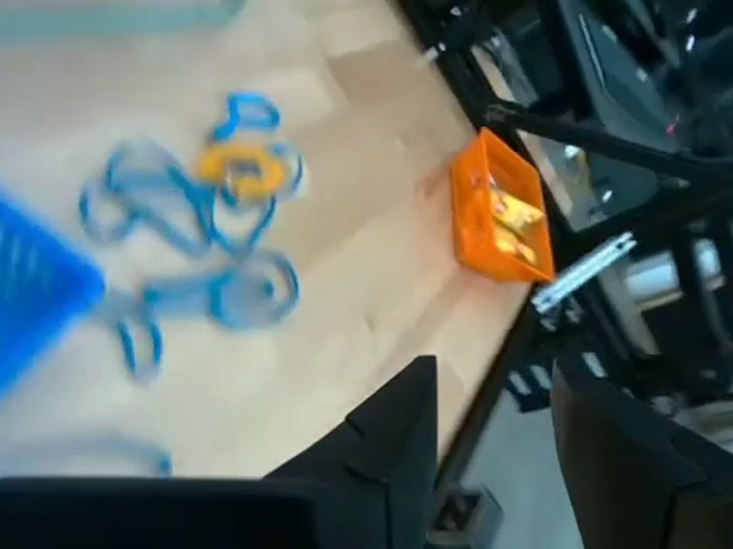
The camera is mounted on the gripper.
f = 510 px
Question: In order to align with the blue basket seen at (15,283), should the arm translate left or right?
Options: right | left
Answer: left

